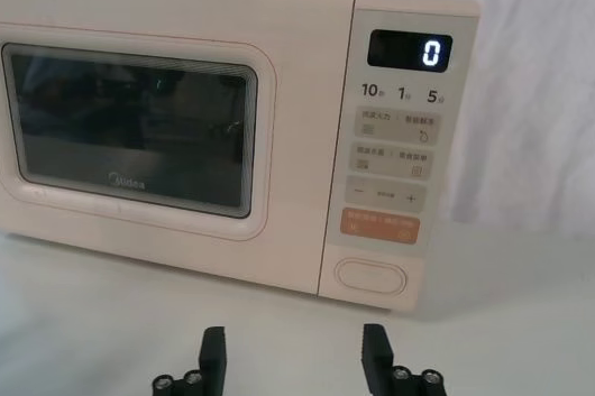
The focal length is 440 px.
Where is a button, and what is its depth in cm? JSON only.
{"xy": [371, 275], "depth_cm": 35.9}
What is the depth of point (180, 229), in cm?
38.5
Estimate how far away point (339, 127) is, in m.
0.321
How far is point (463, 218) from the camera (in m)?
0.671
